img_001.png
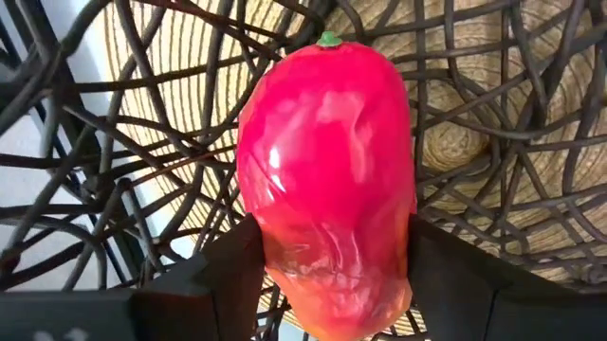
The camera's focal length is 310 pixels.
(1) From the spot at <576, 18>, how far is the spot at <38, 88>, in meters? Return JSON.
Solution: {"answer_m": 0.166}
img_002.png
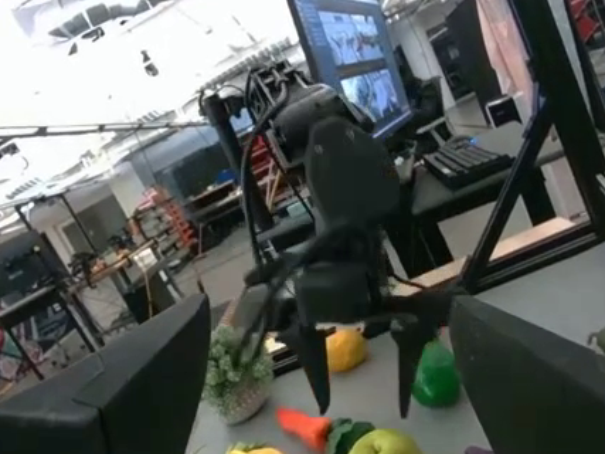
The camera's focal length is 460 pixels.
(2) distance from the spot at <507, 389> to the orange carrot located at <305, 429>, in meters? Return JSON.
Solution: {"answer_m": 0.507}
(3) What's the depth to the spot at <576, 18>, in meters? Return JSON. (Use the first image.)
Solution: {"answer_m": 0.104}
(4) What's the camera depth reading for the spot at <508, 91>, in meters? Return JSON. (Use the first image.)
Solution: {"answer_m": 0.121}
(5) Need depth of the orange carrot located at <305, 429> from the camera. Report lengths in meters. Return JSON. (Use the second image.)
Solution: {"answer_m": 0.543}
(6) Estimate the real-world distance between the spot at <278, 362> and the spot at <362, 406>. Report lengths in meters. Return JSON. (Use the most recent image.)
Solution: {"answer_m": 0.235}
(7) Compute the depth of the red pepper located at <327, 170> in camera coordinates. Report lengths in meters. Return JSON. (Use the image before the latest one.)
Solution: {"answer_m": 0.082}
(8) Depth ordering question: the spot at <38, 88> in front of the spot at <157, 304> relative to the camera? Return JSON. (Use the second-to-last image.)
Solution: {"answer": false}
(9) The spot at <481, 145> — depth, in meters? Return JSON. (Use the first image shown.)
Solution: {"answer_m": 0.136}
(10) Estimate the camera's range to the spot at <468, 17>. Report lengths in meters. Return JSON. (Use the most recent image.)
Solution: {"answer_m": 4.785}
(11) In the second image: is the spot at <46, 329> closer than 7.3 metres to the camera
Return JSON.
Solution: {"answer": true}
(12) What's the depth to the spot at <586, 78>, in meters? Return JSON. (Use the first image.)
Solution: {"answer_m": 0.114}
